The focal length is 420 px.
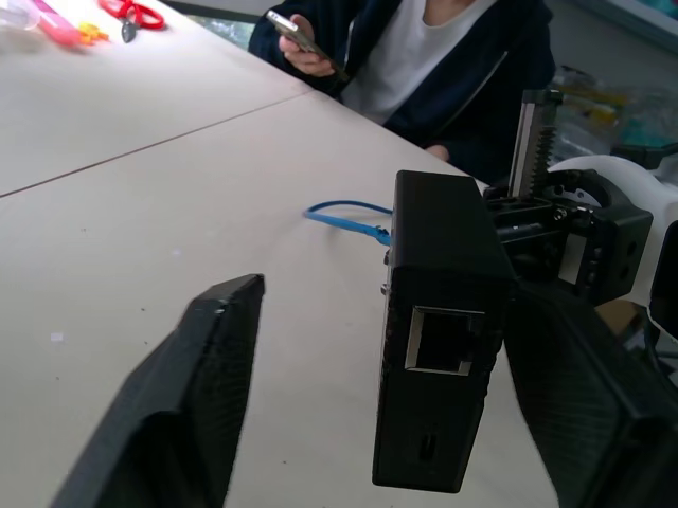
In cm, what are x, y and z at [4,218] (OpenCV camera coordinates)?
(-20.1, -2.2, 24.8)

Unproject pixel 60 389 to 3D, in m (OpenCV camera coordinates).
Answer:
(-0.124, 0.060, 0.185)

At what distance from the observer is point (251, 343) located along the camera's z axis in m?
0.093

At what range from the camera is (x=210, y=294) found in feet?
0.266

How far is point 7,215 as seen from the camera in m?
0.251

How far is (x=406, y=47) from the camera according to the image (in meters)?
0.756

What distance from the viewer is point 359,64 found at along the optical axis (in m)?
0.777

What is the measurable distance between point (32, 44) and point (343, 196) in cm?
35.8

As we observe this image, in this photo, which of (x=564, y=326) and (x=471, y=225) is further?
(x=471, y=225)

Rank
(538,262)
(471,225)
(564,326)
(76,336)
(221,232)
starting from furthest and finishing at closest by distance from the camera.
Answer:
(221,232) → (76,336) → (538,262) → (471,225) → (564,326)

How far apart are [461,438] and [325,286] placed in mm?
229

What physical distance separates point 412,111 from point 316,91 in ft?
0.613

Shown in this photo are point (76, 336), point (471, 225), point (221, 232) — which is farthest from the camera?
point (221, 232)

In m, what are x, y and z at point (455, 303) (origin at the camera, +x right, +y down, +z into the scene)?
(0.022, 0.009, 0.078)

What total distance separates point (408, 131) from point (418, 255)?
758mm

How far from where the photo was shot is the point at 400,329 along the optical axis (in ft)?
0.270

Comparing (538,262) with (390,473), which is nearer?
(390,473)

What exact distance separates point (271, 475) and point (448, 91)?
73.5cm

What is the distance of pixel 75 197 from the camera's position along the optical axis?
0.937 feet

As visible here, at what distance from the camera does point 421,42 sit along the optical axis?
0.747 metres

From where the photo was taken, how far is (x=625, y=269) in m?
0.143

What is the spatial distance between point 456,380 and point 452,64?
776 millimetres
